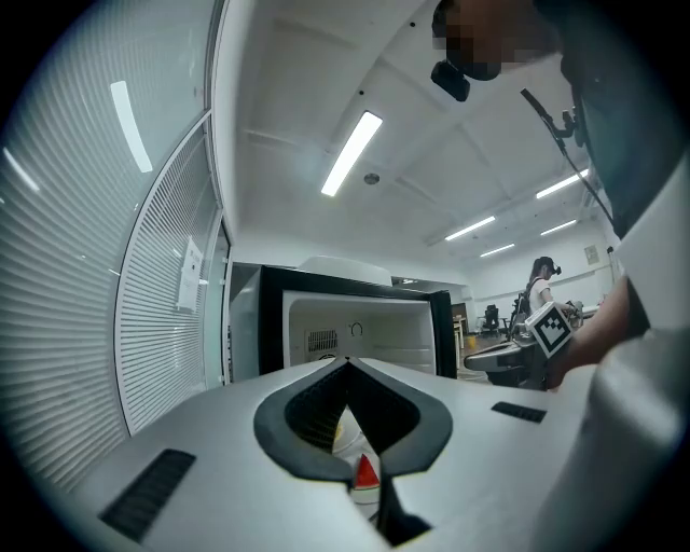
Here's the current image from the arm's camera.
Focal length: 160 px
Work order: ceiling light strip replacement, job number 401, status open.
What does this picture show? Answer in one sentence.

A wide-angle view over a black-tipped gripper shows an open appliance with a pale interior in a bright white room, with people off to the right.

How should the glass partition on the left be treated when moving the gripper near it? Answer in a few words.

Move slowly and avoid bumping it.

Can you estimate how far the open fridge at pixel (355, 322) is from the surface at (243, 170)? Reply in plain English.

The 3D distance between the surface at (243, 170) and the open fridge at pixel (355, 322) comes to 8.9 feet.

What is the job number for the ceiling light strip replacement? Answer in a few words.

Job number 401

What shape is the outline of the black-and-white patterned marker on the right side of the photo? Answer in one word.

Square

